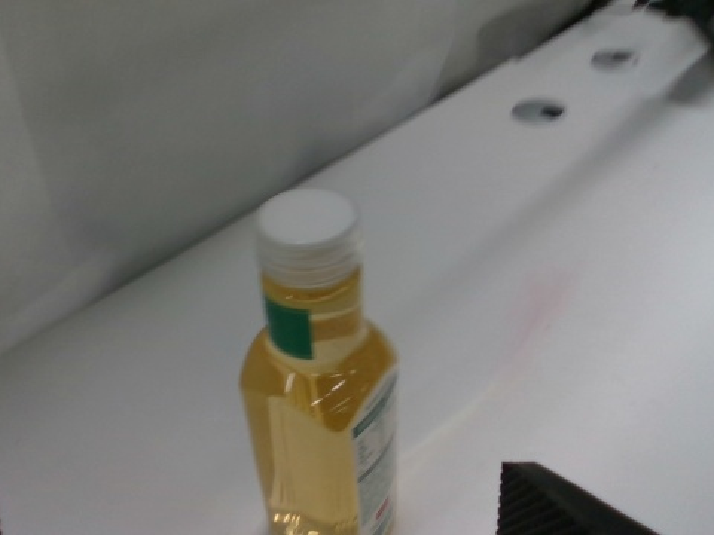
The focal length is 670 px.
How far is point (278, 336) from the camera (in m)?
0.239
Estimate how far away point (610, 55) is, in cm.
66.4
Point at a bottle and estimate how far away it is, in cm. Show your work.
Position in the image: (319, 372)
Edges: (244, 361), (396, 361)
Size in pixels = 396 - 244 = 152 px
Real size: about 6.0 cm
Distance = focal length * real size / size in pixels = 670 * 6.0 / 152 = 26.4 cm
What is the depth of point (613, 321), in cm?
42.2
